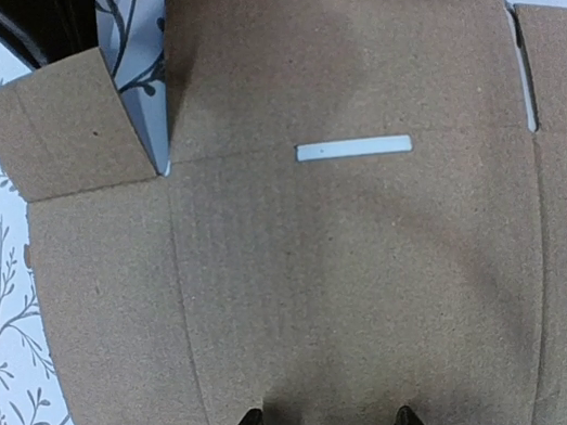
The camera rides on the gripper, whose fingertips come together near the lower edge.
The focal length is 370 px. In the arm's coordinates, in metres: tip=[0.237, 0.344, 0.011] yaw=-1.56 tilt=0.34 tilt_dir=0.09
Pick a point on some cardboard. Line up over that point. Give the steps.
Cardboard: at (472, 279)
Where the gripper would land: (328, 410)
Offset right in the picture: about 0.039 m
Offset up in the picture: about 0.038 m
Picture right, in the arm's axes = (cos(yaw), sin(yaw)) = (cos(-1.56), sin(-1.56)) = (0.011, -1.000)
Picture up, in the arm's axes = (-sin(yaw), cos(yaw)) = (1.000, 0.011)
Move = offset right * picture right + offset up * picture up = 0.039 * (0.011, -1.000) + 0.038 * (1.000, 0.011) = (0.038, -0.039) m
Target = tip + move = (0.237, 0.344) + (0.038, -0.039) = (0.275, 0.305) m
Distance to move = sqrt(0.038^2 + (-0.039)^2) = 0.054 m
Lined up before the move (within 0.02 m)? 0.054 >= 0.02, so no
